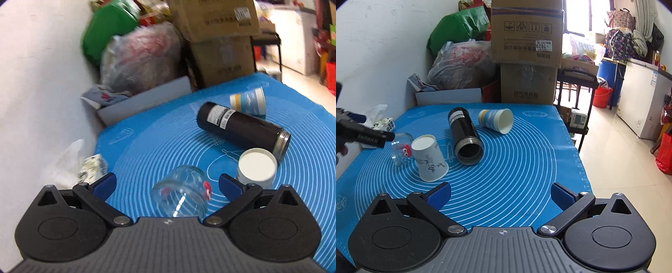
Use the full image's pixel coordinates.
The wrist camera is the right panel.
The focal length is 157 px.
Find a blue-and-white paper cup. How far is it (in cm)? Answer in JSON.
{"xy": [496, 120], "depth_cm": 40.6}
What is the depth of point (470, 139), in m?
0.307
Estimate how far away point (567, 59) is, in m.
0.586
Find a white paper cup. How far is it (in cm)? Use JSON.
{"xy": [429, 160], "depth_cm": 27.2}
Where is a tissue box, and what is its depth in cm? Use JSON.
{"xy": [383, 124], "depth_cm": 41.9}
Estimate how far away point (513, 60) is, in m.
0.513
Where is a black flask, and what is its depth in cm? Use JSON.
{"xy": [465, 137], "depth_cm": 31.0}
